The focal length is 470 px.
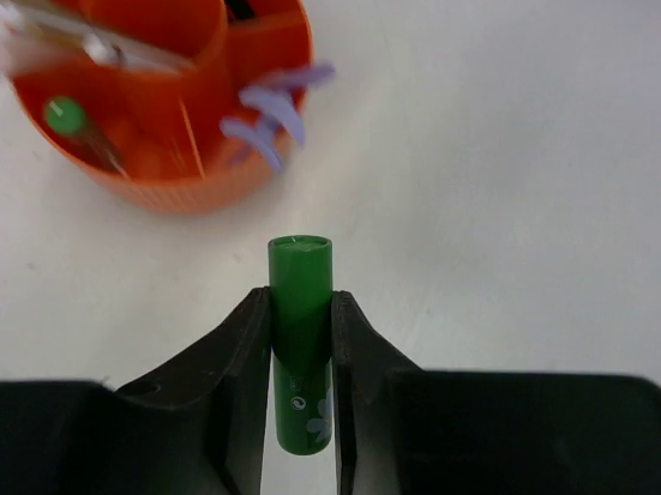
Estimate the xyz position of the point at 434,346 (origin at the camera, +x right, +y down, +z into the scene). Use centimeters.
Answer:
(7.2, 6.9, 32.8)

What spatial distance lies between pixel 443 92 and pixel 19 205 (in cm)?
30.9

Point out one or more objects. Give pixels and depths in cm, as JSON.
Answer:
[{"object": "crowded round orange compartmented cup", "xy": [160, 191], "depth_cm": 22.7}]

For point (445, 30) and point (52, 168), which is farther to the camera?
point (445, 30)

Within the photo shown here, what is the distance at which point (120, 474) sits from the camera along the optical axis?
0.047 metres

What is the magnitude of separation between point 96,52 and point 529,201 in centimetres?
30.5

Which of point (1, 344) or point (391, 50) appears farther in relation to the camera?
point (391, 50)

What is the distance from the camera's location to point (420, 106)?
357 mm

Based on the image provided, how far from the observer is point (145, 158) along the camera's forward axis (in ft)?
0.909

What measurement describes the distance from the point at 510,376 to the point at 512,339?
330 mm

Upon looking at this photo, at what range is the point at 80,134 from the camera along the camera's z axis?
22.1 centimetres

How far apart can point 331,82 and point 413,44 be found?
74 mm

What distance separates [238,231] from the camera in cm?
31.7

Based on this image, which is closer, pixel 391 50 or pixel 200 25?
pixel 200 25

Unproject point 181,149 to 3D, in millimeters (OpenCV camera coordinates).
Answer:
(-87, -57, 271)

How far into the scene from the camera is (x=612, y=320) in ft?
1.164

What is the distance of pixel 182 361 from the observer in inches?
3.48

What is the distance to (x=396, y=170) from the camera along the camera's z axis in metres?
0.345
